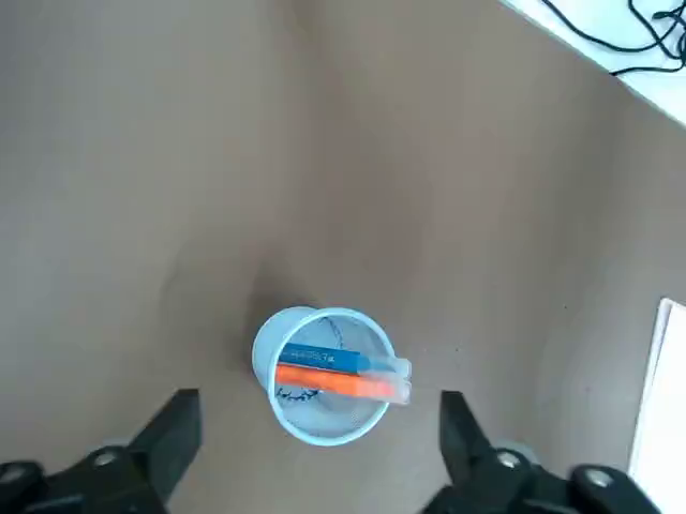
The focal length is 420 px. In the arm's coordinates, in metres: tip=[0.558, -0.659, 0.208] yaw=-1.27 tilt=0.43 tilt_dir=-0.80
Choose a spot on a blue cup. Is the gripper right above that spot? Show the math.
Blue cup: pixel (269, 352)
Going straight down, the gripper lands at: (266, 354)
Offset right in the picture ≈ 0.005 m
Offset up in the picture ≈ -0.001 m
Picture right, in the arm's axes = (cos(yaw), sin(yaw)) = (cos(-1.27), sin(-1.27)) = (0.296, -0.955)
Picture up, in the arm's axes = (-sin(yaw), cos(yaw)) = (0.955, 0.296)
Move = offset right · picture right + offset up · picture up = 0.005 · (0.296, -0.955) + (-0.001) · (0.955, 0.296) = (0.001, -0.005) m
Target = tip + move = (0.558, -0.659) + (0.001, -0.005) = (0.559, -0.664) m
Length of the move = √(0.001² + (-0.005)²) = 0.005 m
Lined up (within 0.02 m)? 0.005 < 0.02, so yes
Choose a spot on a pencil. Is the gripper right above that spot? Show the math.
Pencil: pixel (333, 382)
Going straight down, the gripper lands at: (266, 354)
Offset right in the picture ≈ 0.044 m
Offset up in the picture ≈ -0.021 m
Picture right, in the arm's axes = (cos(yaw), sin(yaw)) = (cos(-1.27), sin(-1.27)) = (0.296, -0.955)
Picture up, in the arm's axes = (-sin(yaw), cos(yaw)) = (0.955, 0.296)
Move = offset right · picture right + offset up · picture up = 0.044 · (0.296, -0.955) + (-0.021) · (0.955, 0.296) = (-0.007, -0.048) m
Target = tip + move = (0.558, -0.659) + (-0.007, -0.048) = (0.551, -0.707) m
Length of the move = √((-0.007)² + (-0.048)²) = 0.049 m
Lined up (within 0.02 m)? 0.049 ≥ 0.02, so no
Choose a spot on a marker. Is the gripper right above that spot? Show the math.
Marker: pixel (322, 357)
Going straight down, the gripper lands at: (266, 354)
Offset right in the picture ≈ 0.042 m
Offset up in the picture ≈ -0.007 m
Picture right, in the arm's axes = (cos(yaw), sin(yaw)) = (cos(-1.27), sin(-1.27)) = (0.296, -0.955)
Picture up, in the arm's axes = (-sin(yaw), cos(yaw)) = (0.955, 0.296)
Move = offset right · picture right + offset up · picture up = 0.042 · (0.296, -0.955) + (-0.007) · (0.955, 0.296) = (0.006, -0.042) m
Target = tip + move = (0.558, -0.659) + (0.006, -0.042) = (0.564, -0.701) m
Length of the move = √(0.006² + (-0.042)²) = 0.042 m
Lined up (within 0.02 m)? 0.042 ≥ 0.02, so no
